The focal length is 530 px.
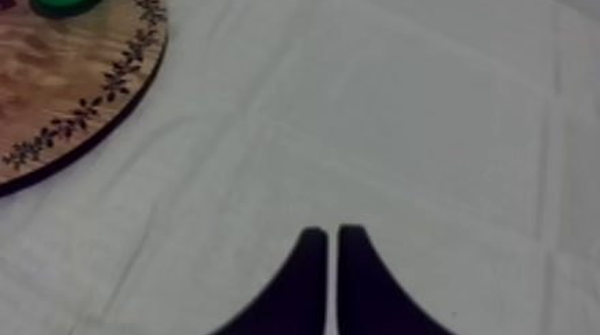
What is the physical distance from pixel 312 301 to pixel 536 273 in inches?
10.98

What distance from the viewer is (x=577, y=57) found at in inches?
19.18

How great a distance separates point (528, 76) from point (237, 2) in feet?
0.88

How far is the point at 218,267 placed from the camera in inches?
11.27

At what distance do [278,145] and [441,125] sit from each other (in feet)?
0.41

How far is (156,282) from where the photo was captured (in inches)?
10.80

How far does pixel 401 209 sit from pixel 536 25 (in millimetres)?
312

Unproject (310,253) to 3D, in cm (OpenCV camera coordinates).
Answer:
(0.2, 1.7, 10.3)

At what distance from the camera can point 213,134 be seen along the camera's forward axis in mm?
345

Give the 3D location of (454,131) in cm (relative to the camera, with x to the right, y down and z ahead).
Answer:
(11.5, -2.7, 38.5)

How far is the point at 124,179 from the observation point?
0.31 meters

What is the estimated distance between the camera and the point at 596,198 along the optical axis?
36.8 cm

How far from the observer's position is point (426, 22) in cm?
46.7

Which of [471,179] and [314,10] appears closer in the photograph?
[471,179]

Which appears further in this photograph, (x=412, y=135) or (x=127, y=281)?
(x=412, y=135)

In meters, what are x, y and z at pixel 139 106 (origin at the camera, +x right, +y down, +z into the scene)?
(-0.110, -0.041, 0.351)

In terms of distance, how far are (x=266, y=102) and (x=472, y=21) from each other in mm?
245

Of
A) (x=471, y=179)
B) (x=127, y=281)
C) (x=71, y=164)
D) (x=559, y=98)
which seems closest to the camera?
(x=127, y=281)

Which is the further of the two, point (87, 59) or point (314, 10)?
point (314, 10)

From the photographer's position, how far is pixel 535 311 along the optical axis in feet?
0.97

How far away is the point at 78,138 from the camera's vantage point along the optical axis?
0.31m

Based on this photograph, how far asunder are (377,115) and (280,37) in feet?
0.34

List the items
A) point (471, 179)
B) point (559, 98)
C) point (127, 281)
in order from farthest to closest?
point (559, 98) > point (471, 179) > point (127, 281)
